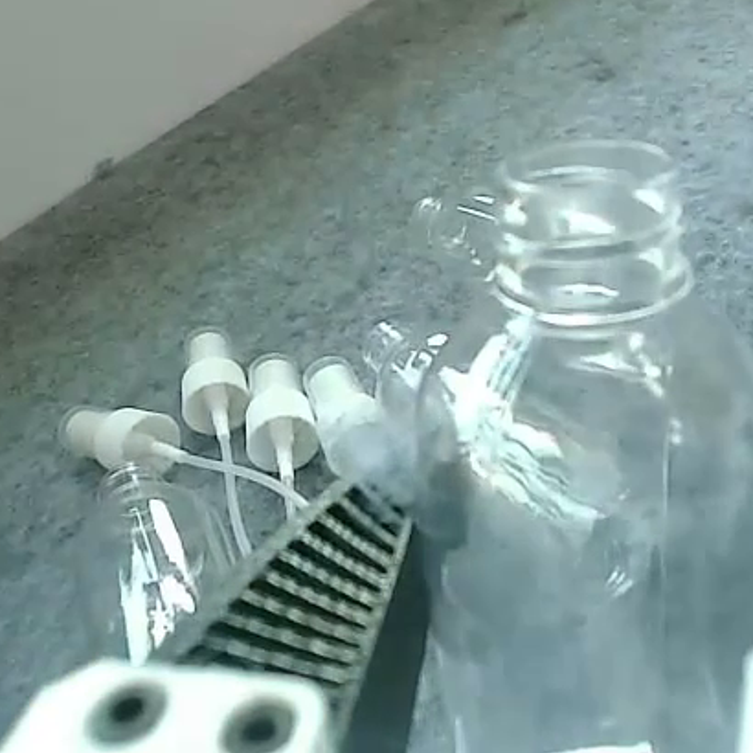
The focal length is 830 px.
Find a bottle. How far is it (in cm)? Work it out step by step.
Location: (158, 551)
Opposite edges: (101, 654), (183, 490)
Apparent span = sqrt((183 - 101)^2 + (654 - 490)^2) = 183 px
True span: about 5.4 cm
Depth = focal length * true span / apparent span = 830 * 5.4 / 183 = 24.5 cm
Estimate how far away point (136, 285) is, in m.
0.375
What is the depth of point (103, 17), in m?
0.448
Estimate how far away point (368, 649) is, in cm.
9.0
